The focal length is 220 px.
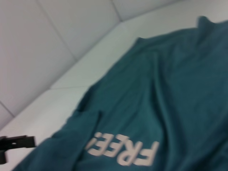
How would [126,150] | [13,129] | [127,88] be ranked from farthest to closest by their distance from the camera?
[13,129]
[127,88]
[126,150]

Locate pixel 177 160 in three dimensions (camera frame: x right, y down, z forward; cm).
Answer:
(8.3, 10.0, 29.4)

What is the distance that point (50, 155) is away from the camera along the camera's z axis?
1.521ft

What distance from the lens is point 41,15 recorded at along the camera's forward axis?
0.948 m

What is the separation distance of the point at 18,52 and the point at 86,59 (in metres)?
0.290

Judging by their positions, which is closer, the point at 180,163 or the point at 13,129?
the point at 180,163

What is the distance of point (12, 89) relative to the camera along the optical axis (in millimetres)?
893

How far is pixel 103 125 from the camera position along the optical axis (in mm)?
482

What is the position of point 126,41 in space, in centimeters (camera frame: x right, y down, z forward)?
(4.5, -18.8, 90.7)

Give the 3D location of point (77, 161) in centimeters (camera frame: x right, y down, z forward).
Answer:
(-7.4, 14.6, 42.2)

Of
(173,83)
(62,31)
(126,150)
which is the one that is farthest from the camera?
(62,31)

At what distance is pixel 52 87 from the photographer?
3.062 ft

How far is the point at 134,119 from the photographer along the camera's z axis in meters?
0.442

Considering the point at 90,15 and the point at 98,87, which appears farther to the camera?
the point at 90,15

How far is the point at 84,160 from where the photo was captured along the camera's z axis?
41.7 cm

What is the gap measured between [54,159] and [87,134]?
8.3cm

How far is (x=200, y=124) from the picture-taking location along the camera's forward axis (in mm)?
334

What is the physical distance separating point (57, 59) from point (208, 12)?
2.185ft

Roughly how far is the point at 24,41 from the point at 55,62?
163 millimetres

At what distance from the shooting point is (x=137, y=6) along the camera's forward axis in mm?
1115

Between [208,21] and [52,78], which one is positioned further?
[52,78]

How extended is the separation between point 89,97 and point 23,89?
0.430 meters

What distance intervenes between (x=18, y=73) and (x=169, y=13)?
678 millimetres
